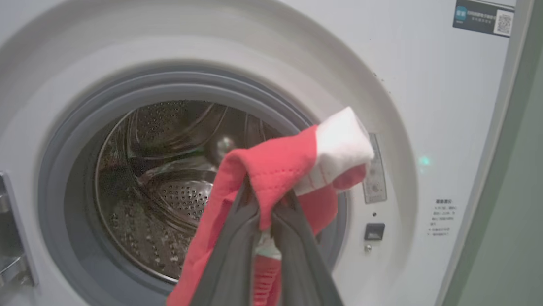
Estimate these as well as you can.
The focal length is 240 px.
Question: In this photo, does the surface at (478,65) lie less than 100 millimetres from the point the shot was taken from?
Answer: no

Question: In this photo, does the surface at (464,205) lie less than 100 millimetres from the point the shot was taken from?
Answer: no

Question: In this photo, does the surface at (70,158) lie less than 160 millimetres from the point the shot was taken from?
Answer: no

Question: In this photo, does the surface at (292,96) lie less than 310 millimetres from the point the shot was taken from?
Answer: yes

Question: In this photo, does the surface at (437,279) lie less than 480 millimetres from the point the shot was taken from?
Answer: yes

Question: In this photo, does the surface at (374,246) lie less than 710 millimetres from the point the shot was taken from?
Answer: yes

